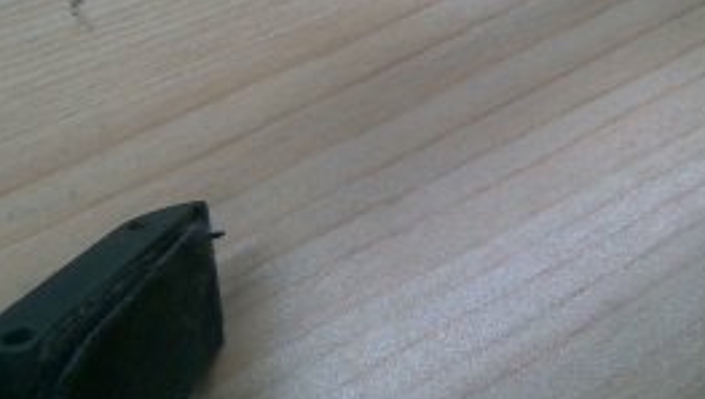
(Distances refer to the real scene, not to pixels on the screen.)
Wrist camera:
range the point at 365,242 to the point at 529,263 - 2.8 centimeters
the point at 583,360 camera range - 8.8 centimeters
camera range to the point at 652,207 - 9.7 centimeters
the point at 365,242 distance from lens - 10.2 centimeters
the point at 403,132 depth (from camera) - 11.1 centimeters
line length the point at 403,132 to the point at 569,202 - 3.4 centimeters
the point at 135,49 or the point at 569,202 nearer camera - the point at 569,202
estimated 3D distance, the point at 652,207 to the point at 583,360 - 3.1 centimeters
